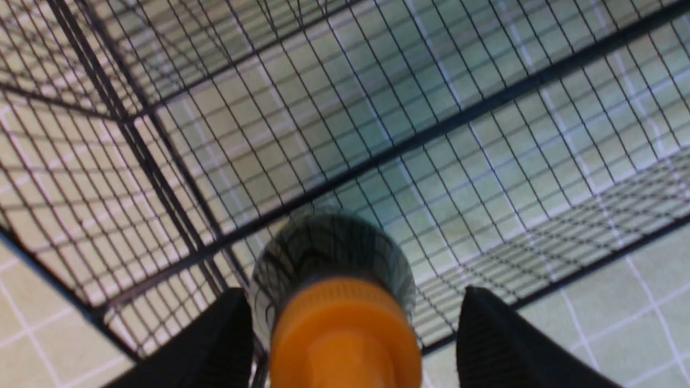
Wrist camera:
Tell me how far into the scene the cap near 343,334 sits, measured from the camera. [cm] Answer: 9.5
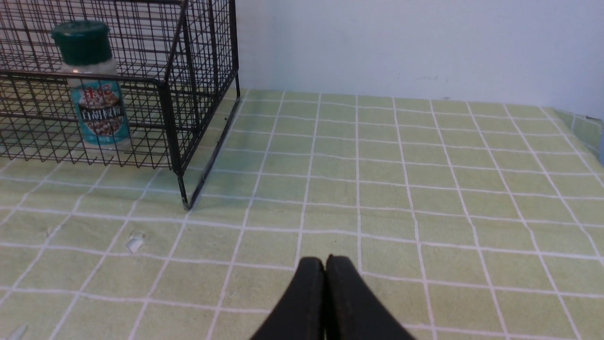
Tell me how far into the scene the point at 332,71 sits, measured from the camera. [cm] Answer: 55.9
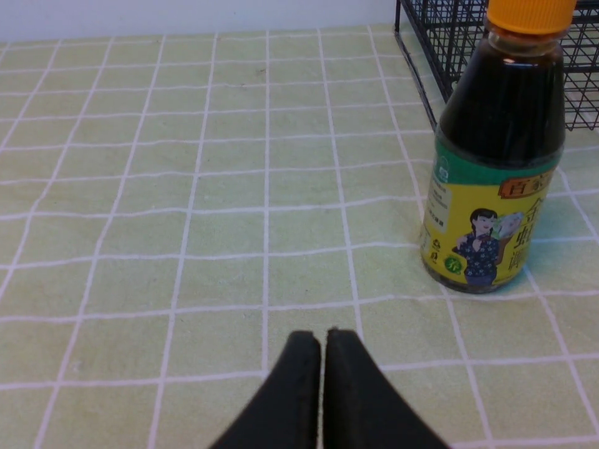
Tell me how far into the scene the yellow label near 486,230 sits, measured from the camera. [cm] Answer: 26.3
